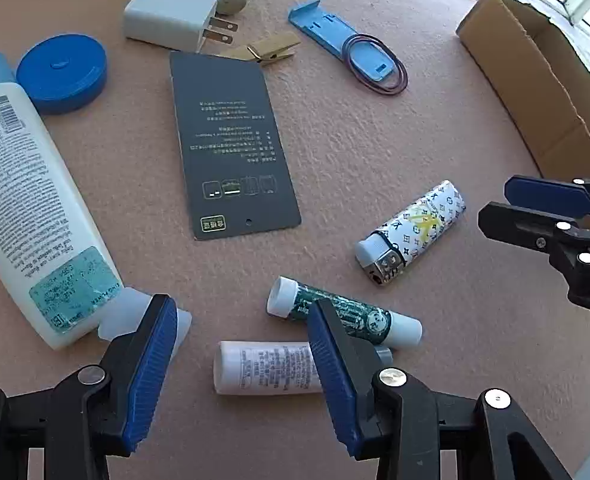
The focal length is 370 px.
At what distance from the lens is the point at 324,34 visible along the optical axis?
218 millimetres

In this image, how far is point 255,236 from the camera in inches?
6.26

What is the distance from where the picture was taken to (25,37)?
5.88 inches

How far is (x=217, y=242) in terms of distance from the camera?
15.2 cm

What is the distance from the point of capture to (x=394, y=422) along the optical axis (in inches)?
2.72

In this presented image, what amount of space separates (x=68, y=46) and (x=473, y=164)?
0.857 feet

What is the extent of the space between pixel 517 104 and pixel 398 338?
0.808 feet

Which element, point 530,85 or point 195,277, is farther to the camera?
point 530,85

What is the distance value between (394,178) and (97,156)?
15.4 centimetres

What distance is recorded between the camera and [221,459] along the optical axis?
4.85 inches

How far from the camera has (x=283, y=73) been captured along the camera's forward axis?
19.8cm

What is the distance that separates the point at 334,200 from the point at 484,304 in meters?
0.110

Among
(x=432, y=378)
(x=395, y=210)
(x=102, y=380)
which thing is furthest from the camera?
(x=395, y=210)

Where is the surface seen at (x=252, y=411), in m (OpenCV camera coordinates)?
(-0.015, 0.068, 0.134)

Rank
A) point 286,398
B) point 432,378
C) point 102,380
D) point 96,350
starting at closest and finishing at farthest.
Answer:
point 102,380 → point 96,350 → point 286,398 → point 432,378

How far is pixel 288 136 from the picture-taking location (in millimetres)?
183

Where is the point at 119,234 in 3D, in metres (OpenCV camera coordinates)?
(-0.072, -0.001, 0.138)

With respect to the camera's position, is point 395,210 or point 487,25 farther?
point 487,25

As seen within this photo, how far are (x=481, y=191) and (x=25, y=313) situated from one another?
0.257m

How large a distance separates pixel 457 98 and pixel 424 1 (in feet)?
0.473

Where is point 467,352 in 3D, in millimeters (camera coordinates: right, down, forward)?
(95, 62, 178)

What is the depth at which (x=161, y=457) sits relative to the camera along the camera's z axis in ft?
0.379

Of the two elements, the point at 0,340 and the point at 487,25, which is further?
the point at 487,25
